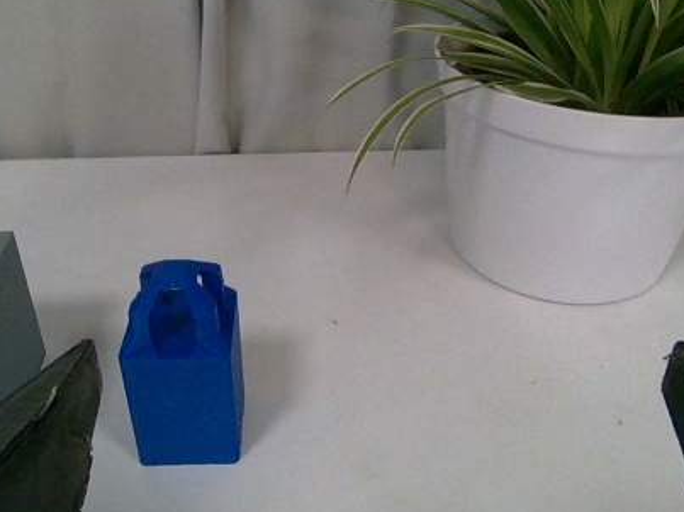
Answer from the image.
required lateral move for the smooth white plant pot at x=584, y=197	Right.
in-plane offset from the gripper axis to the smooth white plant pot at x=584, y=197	5.4 inches right / 4.3 inches down.
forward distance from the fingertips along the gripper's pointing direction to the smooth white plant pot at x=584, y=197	9.5 inches.
